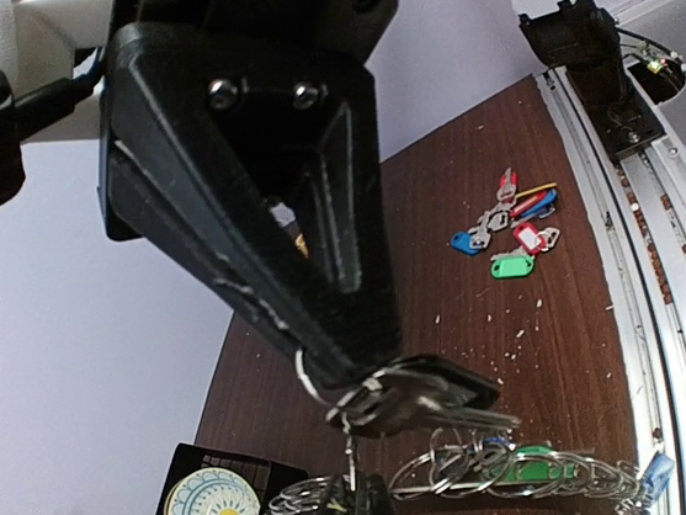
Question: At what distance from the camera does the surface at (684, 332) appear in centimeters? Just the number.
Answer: 22.8

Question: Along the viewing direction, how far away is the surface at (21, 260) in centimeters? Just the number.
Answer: 58.4

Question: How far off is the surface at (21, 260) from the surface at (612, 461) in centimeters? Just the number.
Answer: 85.1

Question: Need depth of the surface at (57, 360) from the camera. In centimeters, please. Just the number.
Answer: 57.3

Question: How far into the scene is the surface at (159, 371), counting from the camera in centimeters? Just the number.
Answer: 70.2

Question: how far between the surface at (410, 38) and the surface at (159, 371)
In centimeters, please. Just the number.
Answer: 71.7

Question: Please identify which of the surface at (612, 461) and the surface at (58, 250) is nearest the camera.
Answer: surface at (612, 461)

